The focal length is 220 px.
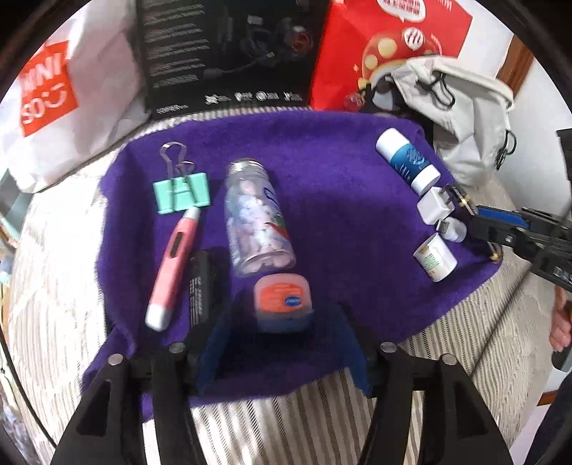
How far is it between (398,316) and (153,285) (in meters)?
0.178

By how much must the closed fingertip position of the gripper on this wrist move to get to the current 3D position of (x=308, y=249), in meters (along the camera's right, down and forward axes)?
(0.019, -0.034, 0.029)

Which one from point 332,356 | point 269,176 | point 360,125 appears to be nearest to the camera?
point 332,356

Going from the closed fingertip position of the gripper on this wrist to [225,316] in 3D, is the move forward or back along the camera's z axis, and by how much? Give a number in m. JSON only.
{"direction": "back", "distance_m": 0.027}

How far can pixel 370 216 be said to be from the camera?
0.595 ft

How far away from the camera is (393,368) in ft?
0.200

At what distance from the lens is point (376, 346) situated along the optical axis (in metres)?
0.074

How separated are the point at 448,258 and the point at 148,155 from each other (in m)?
0.270

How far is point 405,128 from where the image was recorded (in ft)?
0.705

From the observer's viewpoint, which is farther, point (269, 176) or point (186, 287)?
point (269, 176)

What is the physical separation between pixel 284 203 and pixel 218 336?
117mm

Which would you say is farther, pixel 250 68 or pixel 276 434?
pixel 250 68

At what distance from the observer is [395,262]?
164 mm

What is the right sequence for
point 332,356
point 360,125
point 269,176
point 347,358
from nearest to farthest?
point 347,358
point 332,356
point 269,176
point 360,125

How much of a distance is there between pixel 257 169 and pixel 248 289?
85 mm

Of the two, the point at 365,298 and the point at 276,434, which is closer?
the point at 276,434

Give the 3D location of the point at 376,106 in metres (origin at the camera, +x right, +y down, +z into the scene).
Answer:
(0.135, -0.204, 0.246)

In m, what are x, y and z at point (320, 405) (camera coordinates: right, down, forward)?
(0.025, 0.104, 0.117)

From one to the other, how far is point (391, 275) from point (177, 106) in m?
0.302

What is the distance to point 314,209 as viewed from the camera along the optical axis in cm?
17.6

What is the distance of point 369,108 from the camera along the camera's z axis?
0.251 m

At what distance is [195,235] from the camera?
0.153 meters

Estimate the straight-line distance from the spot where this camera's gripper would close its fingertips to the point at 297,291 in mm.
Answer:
14

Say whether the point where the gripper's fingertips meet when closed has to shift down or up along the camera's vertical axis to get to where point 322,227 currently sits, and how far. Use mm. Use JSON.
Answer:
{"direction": "up", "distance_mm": 51}

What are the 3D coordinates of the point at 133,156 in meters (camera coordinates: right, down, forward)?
(-0.133, -0.082, 0.150)

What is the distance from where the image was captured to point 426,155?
8.17 inches

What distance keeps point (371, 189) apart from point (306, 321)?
0.144 m
